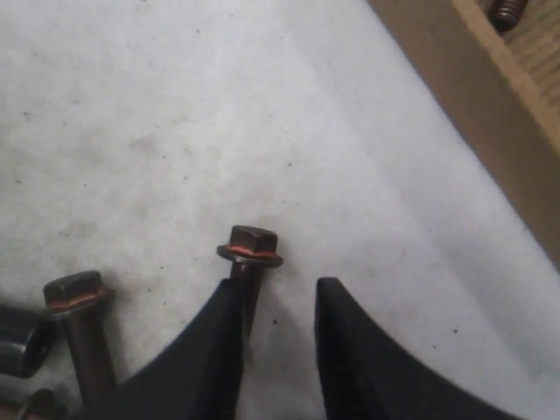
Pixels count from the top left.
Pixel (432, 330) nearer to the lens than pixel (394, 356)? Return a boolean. false
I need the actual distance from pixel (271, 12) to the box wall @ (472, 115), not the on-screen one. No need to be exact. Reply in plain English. Measured in 3D, the distance from pixel (271, 12) to the box wall @ (472, 115) is 72 mm.
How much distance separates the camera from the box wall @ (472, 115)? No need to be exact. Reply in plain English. From the viewpoint of this photo, the box wall @ (472, 115) is 129 mm away.
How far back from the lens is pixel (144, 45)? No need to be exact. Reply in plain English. The depth of pixel (144, 45) is 140 mm.
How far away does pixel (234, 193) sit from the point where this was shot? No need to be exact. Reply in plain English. From the viewpoint of this photo, pixel (234, 193) is 139 mm away.
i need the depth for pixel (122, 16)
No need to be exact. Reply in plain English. In this image, the depth of pixel (122, 16) is roughly 140 mm.
